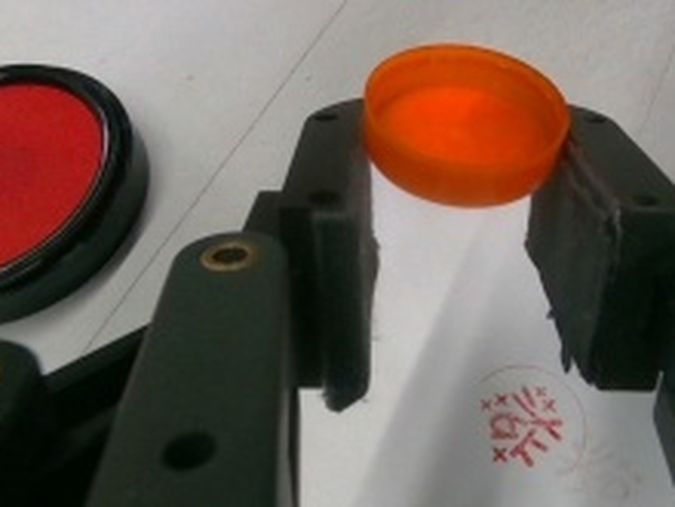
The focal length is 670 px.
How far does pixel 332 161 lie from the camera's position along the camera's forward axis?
0.292 feet

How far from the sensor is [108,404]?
76 mm

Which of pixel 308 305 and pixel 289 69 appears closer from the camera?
pixel 308 305

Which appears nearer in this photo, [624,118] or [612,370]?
[612,370]

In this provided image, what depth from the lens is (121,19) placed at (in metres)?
0.199

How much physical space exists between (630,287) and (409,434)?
0.065 m

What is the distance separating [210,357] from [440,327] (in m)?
0.085

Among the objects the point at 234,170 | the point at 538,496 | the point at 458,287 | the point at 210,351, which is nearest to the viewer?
the point at 210,351

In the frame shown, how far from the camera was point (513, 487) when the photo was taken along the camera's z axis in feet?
0.406

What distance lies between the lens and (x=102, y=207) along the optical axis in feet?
0.505

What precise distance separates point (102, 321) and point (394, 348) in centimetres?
6.5

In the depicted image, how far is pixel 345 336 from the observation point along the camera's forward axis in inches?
3.26

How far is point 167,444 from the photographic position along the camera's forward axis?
0.178 feet

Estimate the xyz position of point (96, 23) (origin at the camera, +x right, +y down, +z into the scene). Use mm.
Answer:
(-70, -68, 200)

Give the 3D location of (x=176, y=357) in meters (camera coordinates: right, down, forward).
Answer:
(-0.015, 0.010, 0.063)

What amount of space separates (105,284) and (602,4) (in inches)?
5.91

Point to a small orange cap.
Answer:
(464,124)

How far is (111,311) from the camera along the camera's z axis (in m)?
0.154
